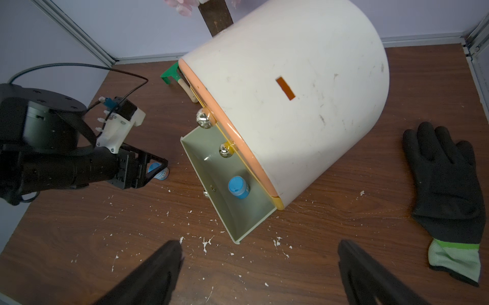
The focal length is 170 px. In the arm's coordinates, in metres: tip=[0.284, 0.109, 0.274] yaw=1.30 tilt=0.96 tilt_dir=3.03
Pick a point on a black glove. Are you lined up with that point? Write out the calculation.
Black glove: pixel (444, 184)
Going straight down, the gripper lands at: (282, 249)
Offset right in the picture ~ 0.281 m
Offset up in the picture ~ 0.094 m
Picture right, in the arm's axes = (cos(yaw), sin(yaw)) = (cos(1.30), sin(1.30)) = (0.267, 0.964)
Picture up, in the arm's axes = (-sin(yaw), cos(yaw)) = (-0.964, 0.267)
Move = offset right * picture right + offset up * picture up = 0.281 * (0.267, 0.964) + 0.094 * (-0.964, 0.267) = (-0.016, 0.296) m
Goal = tip + move = (0.284, 0.109) + (-0.016, 0.296) = (0.268, 0.405) m
Distance to move = sqrt((-0.016)**2 + 0.296**2) = 0.296 m
Lined up (within 0.02 m)? 0.296 >= 0.02, so no
